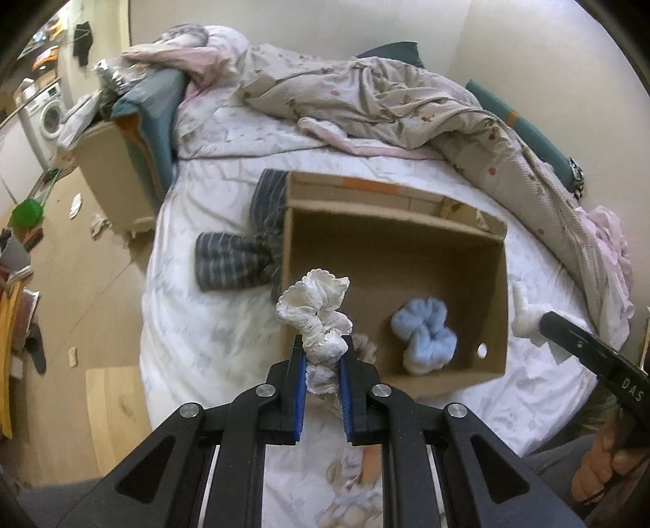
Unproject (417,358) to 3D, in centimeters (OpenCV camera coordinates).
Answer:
(12.0, 10.4, 28.8)

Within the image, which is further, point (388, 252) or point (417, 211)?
point (417, 211)

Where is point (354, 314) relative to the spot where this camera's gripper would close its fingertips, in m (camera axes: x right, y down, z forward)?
(0.043, 0.016, 0.196)

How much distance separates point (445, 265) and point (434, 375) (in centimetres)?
17.0

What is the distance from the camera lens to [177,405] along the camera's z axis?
0.25m

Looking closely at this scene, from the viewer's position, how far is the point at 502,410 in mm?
296

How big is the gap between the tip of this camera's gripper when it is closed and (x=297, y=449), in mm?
211

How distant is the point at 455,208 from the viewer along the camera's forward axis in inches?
15.34

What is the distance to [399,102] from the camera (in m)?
0.60

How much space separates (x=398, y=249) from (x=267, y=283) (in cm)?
19.5

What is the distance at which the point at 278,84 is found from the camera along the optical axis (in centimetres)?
56.0

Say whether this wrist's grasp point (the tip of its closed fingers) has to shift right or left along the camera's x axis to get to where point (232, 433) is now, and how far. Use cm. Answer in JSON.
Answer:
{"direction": "left", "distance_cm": 2.4}

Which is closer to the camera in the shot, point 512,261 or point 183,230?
point 183,230

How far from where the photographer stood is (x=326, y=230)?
28.4 cm

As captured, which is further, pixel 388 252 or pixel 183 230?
pixel 183 230

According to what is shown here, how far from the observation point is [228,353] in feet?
0.97

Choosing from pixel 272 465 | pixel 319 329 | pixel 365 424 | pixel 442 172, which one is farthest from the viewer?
pixel 442 172

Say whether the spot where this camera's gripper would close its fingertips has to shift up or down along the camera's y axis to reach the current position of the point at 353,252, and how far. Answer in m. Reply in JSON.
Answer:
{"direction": "up", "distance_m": 0.067}

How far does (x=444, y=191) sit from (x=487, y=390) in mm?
487

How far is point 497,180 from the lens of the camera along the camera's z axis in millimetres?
553

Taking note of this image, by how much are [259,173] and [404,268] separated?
0.36 meters

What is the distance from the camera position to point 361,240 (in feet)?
1.03

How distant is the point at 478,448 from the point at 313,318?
8.1 cm

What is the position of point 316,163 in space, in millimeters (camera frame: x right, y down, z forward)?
(-15, -272, 563)

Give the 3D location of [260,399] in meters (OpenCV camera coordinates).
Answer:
(-0.020, 0.040, 0.072)

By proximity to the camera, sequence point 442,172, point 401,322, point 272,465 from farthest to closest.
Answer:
point 442,172
point 401,322
point 272,465

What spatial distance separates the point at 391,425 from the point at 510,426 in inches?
17.01
